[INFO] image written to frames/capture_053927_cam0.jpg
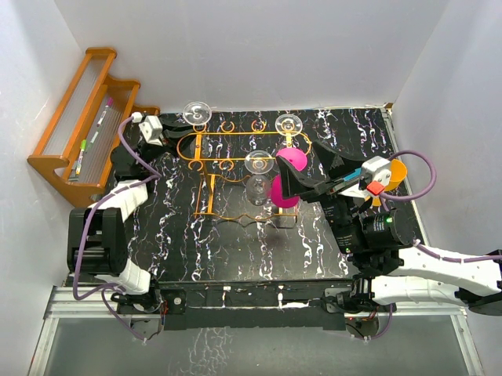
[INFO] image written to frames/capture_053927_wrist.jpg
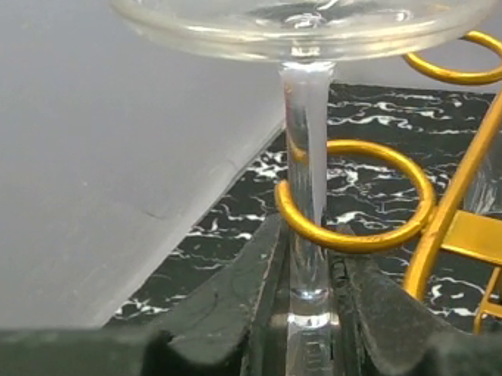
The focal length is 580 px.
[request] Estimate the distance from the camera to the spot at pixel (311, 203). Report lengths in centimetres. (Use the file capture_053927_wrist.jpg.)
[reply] 11.8
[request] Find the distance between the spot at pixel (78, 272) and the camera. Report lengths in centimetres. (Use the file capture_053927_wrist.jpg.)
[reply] 60.7
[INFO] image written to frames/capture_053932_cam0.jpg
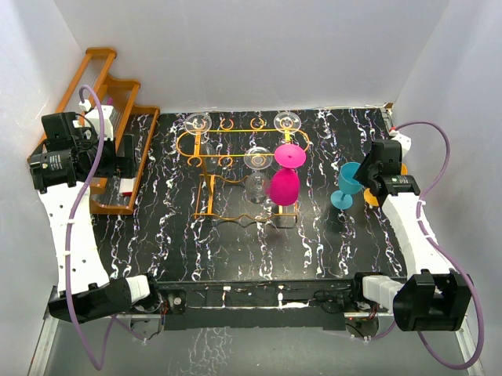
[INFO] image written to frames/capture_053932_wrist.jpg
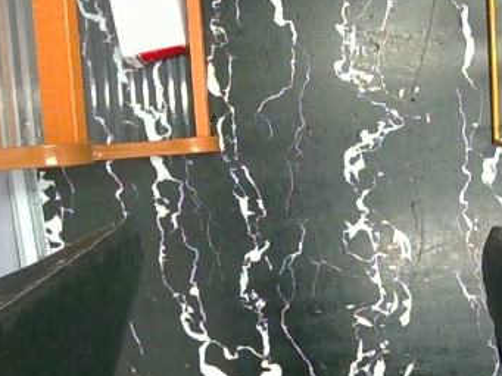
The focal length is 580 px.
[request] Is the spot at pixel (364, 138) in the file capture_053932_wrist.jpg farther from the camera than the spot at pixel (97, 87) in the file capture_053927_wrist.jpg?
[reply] No
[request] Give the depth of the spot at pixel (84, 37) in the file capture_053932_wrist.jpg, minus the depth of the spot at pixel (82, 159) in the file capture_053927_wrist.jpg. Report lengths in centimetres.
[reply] -14.5
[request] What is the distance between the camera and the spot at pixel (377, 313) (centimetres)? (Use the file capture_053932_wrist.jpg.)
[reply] 45.6
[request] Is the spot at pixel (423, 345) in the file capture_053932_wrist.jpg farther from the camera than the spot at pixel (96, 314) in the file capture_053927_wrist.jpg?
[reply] No
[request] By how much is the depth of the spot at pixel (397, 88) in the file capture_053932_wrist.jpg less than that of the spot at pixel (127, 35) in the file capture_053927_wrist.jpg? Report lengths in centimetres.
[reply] 19.4
